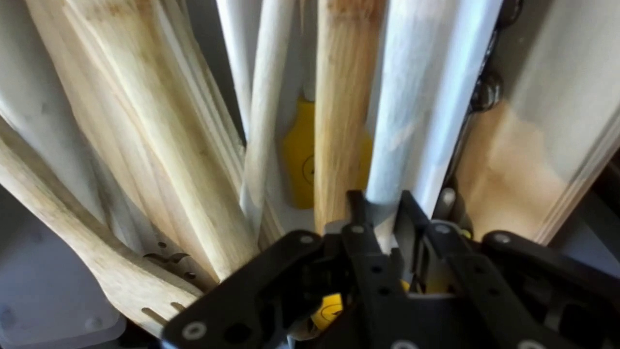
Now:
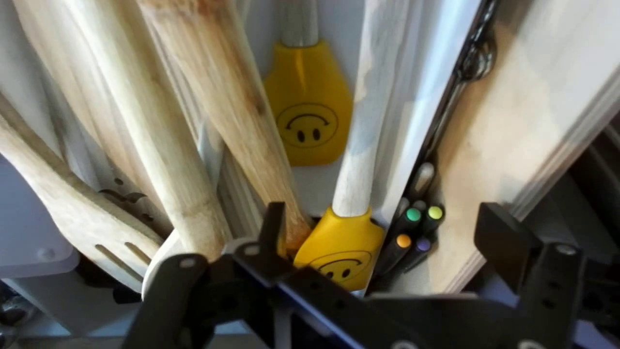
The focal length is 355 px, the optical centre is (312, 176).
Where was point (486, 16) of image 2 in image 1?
[488, 53]
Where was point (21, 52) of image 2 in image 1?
[73, 140]
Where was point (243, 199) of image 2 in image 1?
hidden
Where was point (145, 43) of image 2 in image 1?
[193, 122]
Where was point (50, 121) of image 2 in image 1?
[99, 198]
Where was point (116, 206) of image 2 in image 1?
[163, 269]
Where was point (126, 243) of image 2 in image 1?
[172, 303]
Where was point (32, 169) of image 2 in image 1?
[85, 245]
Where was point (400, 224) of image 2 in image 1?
hidden
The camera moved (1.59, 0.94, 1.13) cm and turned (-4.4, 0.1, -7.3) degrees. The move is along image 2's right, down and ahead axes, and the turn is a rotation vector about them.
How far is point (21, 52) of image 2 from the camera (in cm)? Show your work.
In image 1: (73, 140)
Lens distortion: small
Corrected for the turn = (73, 140) rotated by (4.4, -0.1, 7.3) degrees = (77, 81)
Parallax in x = 77 - 21 = 56 px
Pixels from centre = 77 - 312 = -235 px
Depth = (focal length * move right - pixels from centre * move ahead) / parallax = (355 * 1.59 - (-235) * 1.13) / 56 = (564.45 - (-265.55)) / 56 = 830 / 56 = 14.8 cm
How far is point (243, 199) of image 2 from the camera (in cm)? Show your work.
In image 1: hidden, so can't triangulate
Depth ≈ 18.8 cm
